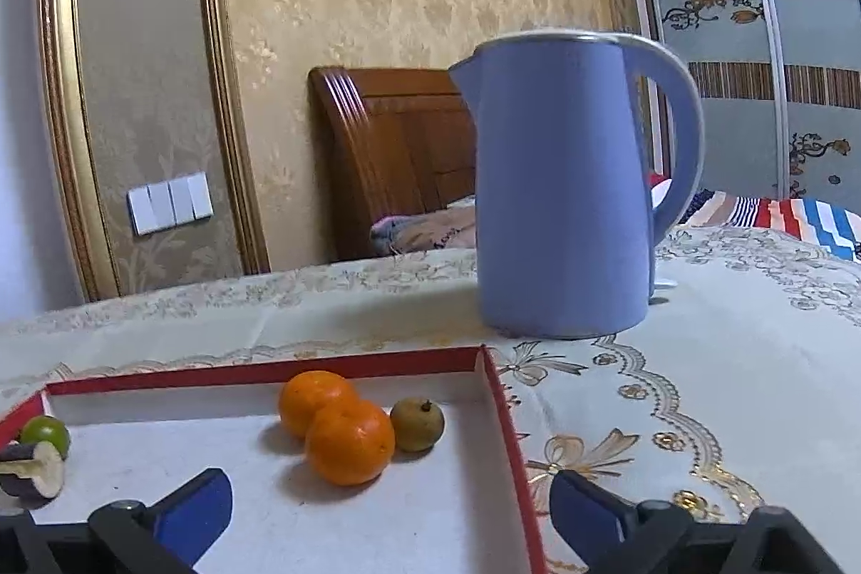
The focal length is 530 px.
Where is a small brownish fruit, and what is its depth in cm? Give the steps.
Position in the image: (417, 423)
Edge pixels: (412, 397), (424, 453)
Size in pixels = √((424 - 412)² + (453 - 397)²) = 57 px
Physical size ≈ 2.9 cm
Distance from the camera = focal length · physical size / size in pixels = 530 · 2.9 / 57 = 27.0 cm
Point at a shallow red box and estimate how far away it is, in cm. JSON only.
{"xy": [507, 438], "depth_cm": 23.7}
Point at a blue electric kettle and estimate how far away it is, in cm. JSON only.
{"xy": [570, 187], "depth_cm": 36.0}
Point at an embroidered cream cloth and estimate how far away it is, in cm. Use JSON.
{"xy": [727, 358], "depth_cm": 32.1}
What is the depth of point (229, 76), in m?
1.004
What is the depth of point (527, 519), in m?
0.186
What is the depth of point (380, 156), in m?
1.258
